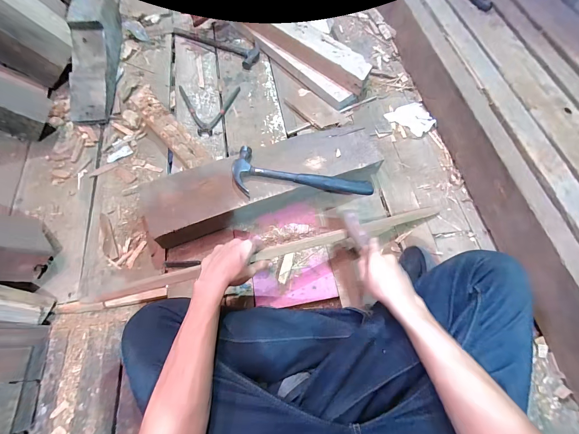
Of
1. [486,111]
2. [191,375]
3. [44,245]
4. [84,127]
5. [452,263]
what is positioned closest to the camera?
[191,375]

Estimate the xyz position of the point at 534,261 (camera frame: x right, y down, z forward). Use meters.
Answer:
(0.543, 0.098, 0.607)

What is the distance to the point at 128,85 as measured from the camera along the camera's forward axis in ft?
2.897

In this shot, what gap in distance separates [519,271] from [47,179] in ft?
3.433

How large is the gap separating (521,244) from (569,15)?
1.058 metres

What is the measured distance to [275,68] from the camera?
0.953 metres

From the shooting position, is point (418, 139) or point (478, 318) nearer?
point (478, 318)

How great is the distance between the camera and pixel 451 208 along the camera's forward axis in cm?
74.5

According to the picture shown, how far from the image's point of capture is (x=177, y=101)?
86.5cm

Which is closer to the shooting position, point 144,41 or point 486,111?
point 486,111

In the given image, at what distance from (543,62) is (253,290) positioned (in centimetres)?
112.6

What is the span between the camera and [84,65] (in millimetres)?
819

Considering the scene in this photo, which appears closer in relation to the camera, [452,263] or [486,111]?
[452,263]

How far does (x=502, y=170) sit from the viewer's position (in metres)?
0.656

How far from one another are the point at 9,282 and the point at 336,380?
0.667 m

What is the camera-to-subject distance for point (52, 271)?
62.5 cm

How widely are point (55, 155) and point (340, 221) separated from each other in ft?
2.626

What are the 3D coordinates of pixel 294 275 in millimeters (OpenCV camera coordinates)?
(12, 136, 641)

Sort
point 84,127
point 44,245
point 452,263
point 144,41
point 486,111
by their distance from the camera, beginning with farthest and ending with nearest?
point 144,41 > point 84,127 > point 486,111 > point 44,245 > point 452,263

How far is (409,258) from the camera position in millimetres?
592

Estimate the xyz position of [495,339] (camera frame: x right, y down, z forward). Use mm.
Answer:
(294, 175, 391)

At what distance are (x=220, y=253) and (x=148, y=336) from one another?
0.534 ft

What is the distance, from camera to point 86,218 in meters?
0.691
